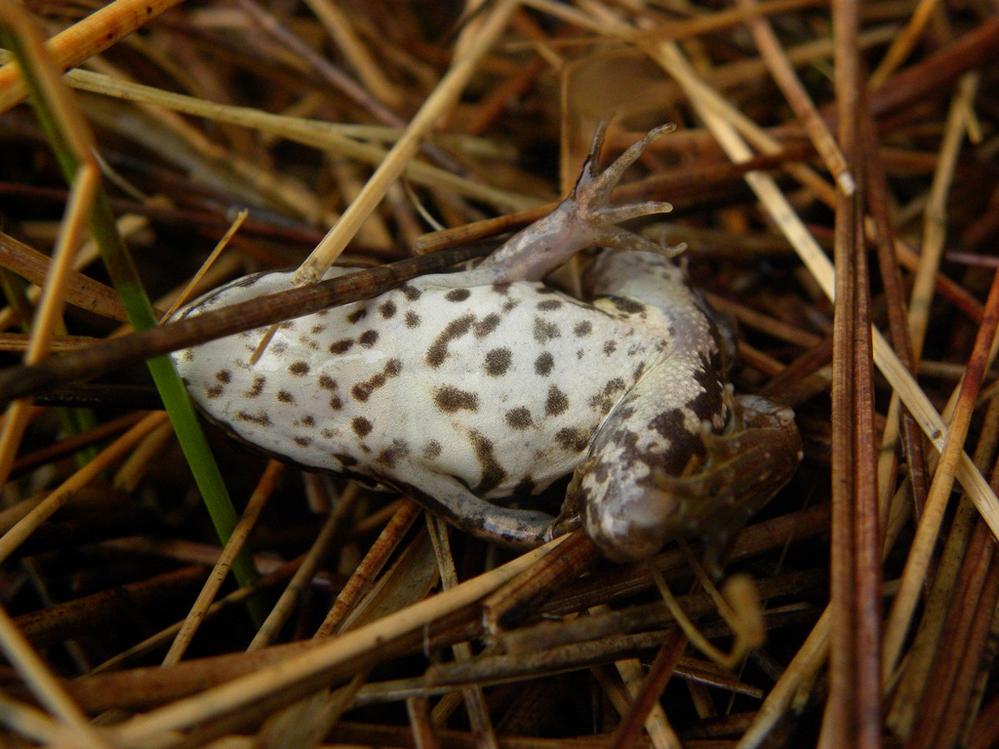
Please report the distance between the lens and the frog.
Somewhere near 1.7 inches.
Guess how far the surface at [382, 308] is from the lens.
Roughly 1.7 inches.
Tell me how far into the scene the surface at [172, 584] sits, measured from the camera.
Roughly 1.8 inches from the viewpoint.
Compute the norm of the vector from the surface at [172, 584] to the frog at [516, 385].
Around 0.8 inches, point to point.
